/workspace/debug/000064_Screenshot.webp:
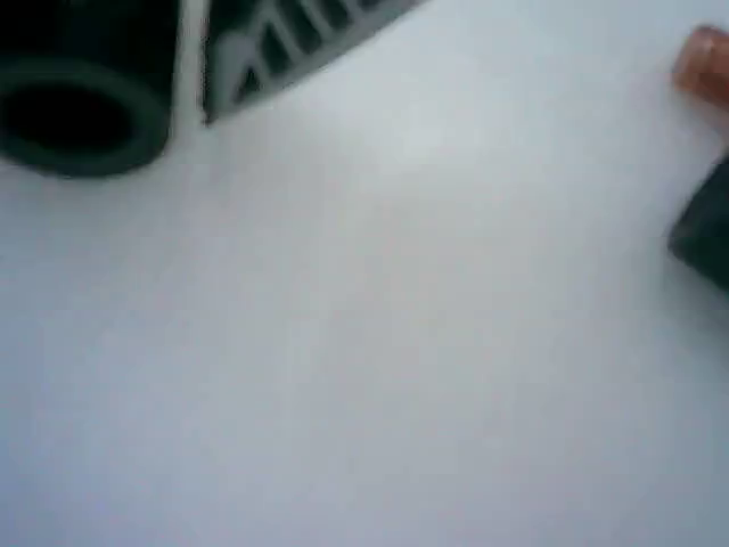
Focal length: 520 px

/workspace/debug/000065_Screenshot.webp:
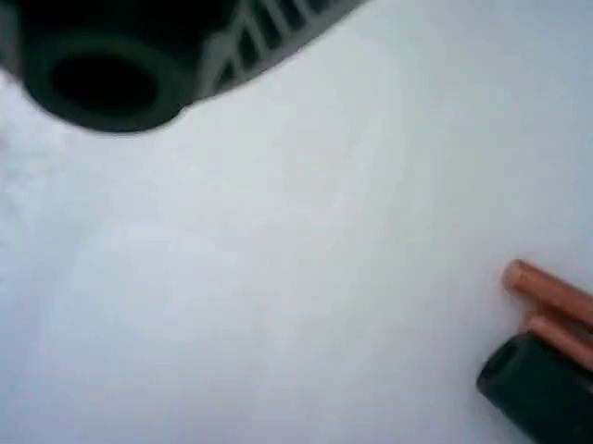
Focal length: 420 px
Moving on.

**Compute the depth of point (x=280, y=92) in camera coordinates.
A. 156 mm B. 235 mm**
B.

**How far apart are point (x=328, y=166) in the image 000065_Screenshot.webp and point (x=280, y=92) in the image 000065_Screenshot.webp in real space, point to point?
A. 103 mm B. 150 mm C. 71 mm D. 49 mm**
D.

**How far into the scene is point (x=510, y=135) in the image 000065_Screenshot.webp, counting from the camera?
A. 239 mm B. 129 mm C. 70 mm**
A.

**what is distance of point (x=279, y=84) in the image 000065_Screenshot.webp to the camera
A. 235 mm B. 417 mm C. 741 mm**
A.

